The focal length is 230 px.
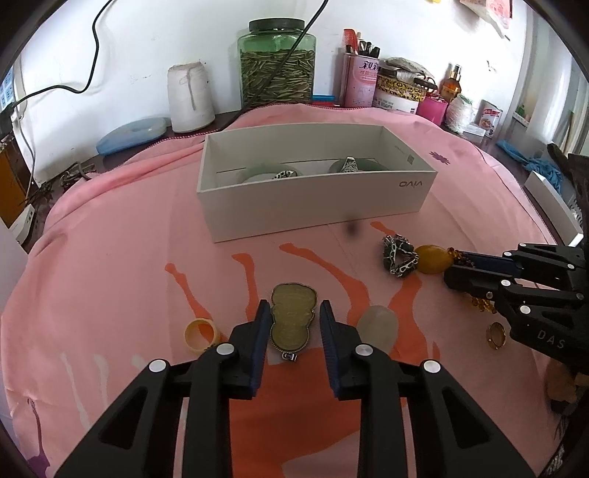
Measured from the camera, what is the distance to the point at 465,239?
0.169 meters

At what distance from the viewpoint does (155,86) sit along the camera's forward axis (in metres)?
0.257

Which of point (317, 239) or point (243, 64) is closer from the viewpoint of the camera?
point (317, 239)

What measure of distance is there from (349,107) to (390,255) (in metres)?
0.345

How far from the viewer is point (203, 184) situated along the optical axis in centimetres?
13.4

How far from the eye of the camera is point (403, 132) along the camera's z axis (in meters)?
0.308

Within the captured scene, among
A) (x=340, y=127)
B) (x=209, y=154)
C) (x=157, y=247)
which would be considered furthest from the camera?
(x=340, y=127)

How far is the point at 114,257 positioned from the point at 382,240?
8.61 inches

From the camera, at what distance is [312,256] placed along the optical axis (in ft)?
0.507

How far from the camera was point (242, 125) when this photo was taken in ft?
0.822

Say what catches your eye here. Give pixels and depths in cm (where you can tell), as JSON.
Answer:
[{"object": "cream ring", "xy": [201, 335]}, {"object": "bronze gourd-shaped pendant", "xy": [293, 324], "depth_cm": 12.3}, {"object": "pale flat stone", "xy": [377, 325], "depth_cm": 12.3}, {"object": "white box", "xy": [313, 209], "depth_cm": 15.6}]

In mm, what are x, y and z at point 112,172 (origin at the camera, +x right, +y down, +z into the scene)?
(-217, -93, 191)

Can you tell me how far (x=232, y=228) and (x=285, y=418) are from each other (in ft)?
0.402

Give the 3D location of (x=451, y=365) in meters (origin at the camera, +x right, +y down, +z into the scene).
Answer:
(0.100, 0.073, 0.105)

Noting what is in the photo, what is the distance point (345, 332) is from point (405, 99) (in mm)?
425

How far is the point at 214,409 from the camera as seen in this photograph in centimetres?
4.9

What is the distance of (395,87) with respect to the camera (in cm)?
30.0

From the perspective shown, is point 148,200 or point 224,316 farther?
point 148,200
